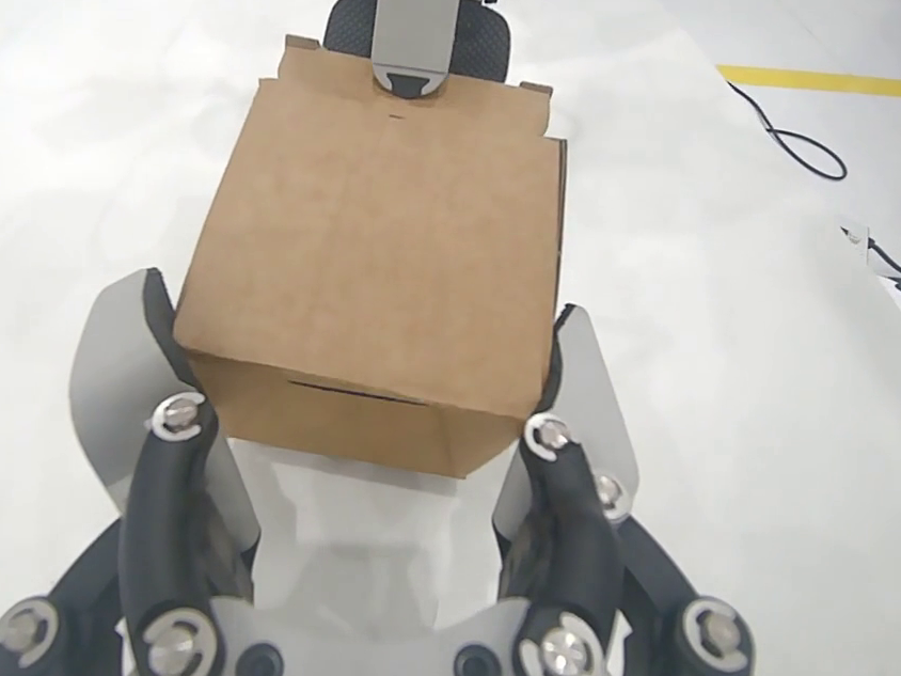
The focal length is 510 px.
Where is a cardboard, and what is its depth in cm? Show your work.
Pixel: (366, 302)
Endpoints: (205, 225), (555, 296)
Size in the image = √((555 - 205)² + (296 - 225)²) = 357 px
Real size ≈ 8.1 cm
Depth = focal length × real size / size in the image = 510 × 8.1 / 357 = 11.6 cm
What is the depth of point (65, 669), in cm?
6.6
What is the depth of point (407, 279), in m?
0.111
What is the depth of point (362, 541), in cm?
16.1
